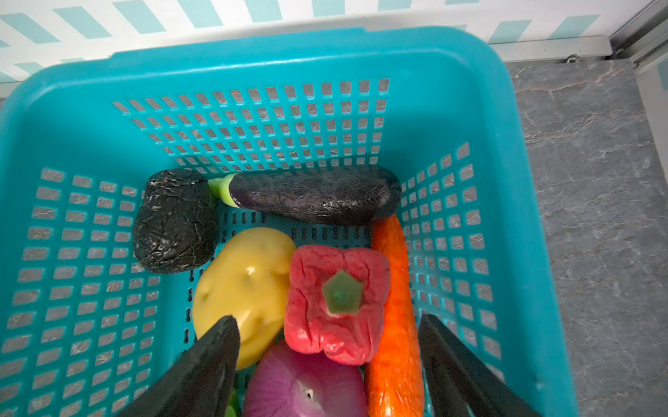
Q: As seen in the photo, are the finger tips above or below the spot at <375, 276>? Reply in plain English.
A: In the photo, the finger tips are below the spot at <375, 276>.
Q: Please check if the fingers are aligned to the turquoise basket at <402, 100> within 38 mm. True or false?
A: false
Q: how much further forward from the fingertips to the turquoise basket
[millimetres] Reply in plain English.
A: Counting only the direction the gripper points, the turquoise basket is ahead of the jaw tips by 84 mm.
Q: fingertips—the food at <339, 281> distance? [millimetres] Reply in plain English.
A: The food at <339, 281> lies roughly 33 mm from the fingertips.
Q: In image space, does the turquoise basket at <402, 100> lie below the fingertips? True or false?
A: False.
